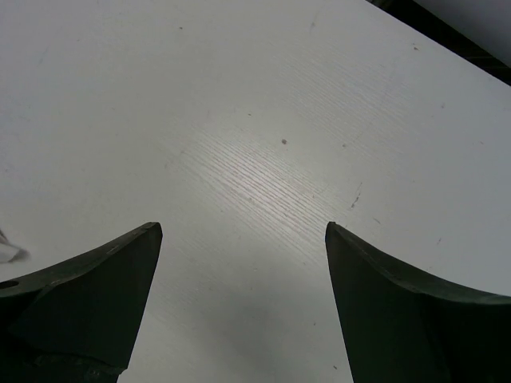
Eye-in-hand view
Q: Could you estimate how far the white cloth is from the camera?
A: 37 cm
